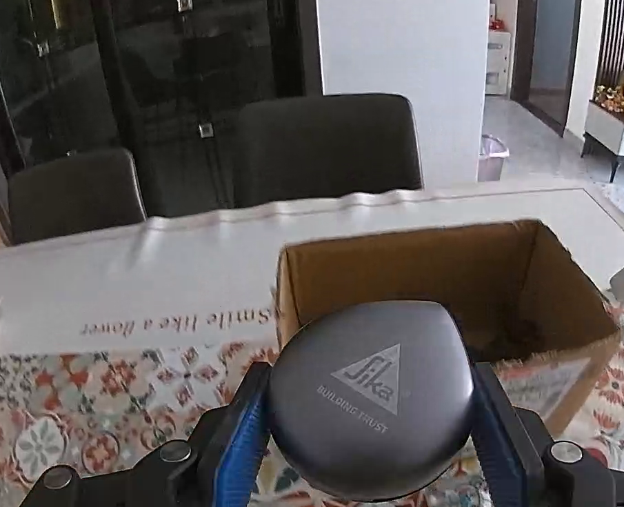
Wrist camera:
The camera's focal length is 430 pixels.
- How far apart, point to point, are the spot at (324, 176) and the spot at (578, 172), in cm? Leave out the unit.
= 210.2
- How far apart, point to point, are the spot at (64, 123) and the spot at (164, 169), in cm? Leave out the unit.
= 53.7
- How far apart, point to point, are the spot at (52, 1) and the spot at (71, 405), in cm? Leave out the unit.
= 162.3
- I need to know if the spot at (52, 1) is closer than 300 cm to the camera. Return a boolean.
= True
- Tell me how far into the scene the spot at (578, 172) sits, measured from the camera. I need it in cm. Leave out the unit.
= 219.0
